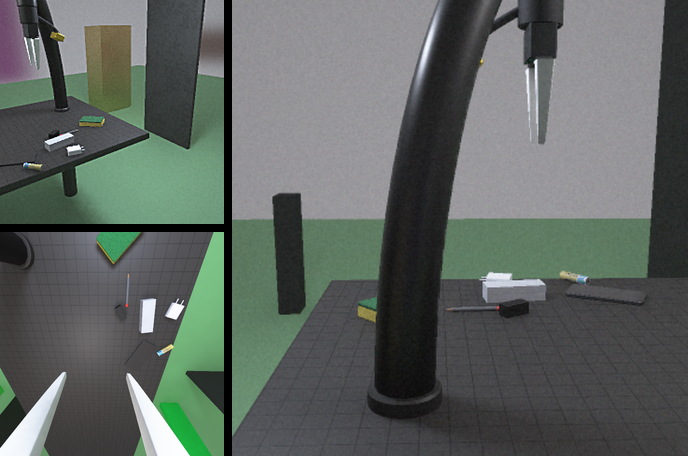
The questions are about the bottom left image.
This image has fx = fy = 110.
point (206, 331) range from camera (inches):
45.5
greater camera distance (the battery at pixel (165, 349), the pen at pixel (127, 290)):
battery
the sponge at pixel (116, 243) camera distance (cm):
28.9
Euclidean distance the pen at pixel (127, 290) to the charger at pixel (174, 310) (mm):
174
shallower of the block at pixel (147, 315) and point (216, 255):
block at pixel (147, 315)
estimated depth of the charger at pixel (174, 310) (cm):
39.3
